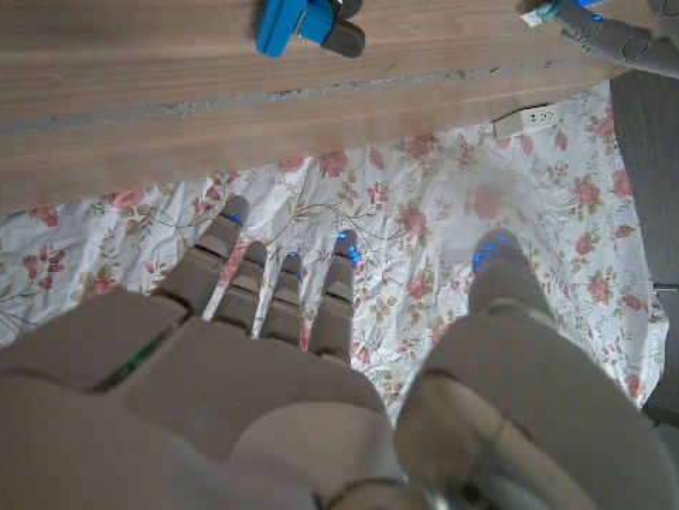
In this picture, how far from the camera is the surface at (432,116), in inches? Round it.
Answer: It's 23 inches away.
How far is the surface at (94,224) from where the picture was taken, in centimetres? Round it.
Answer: Roughly 45 centimetres.
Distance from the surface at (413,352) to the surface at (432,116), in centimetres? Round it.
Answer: About 42 centimetres, straight-line.
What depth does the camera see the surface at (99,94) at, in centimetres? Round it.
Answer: About 22 centimetres from the camera.
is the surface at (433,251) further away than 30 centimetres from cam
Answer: Yes
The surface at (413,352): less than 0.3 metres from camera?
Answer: No
